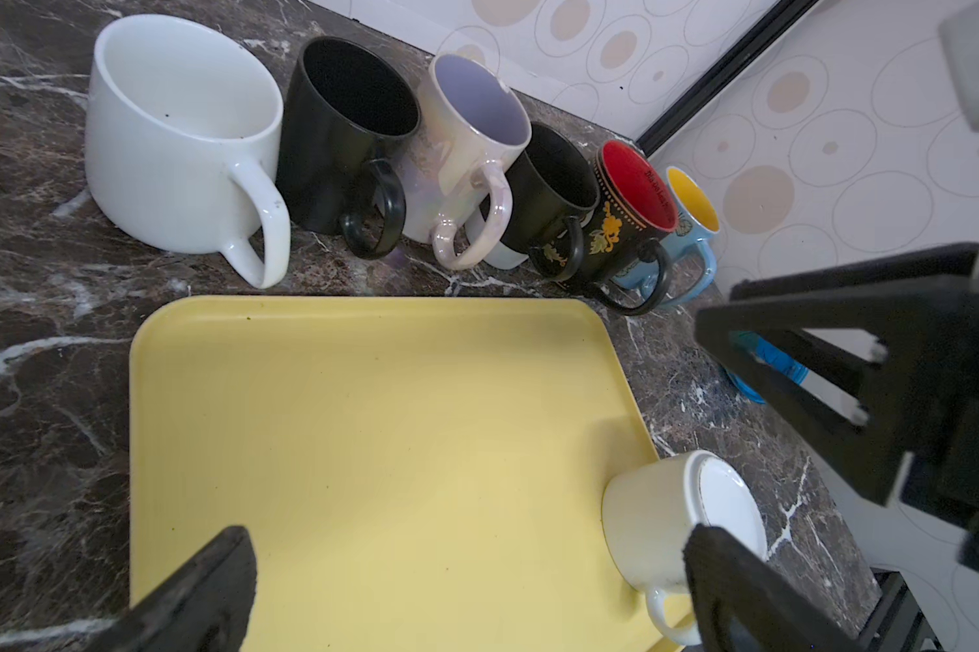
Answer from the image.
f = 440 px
Drawing a vertical line through the white mug @ (185,102), how many of the cream mug @ (472,137) and the white mug @ (185,102) lie strictly to its left in the picture: one or none?
a) one b) none
b) none
Which way would you flick the cream mug @ (472,137), left or right from the camera's view, to widen its gap to the white mug @ (185,102)?
a) left b) right
b) right
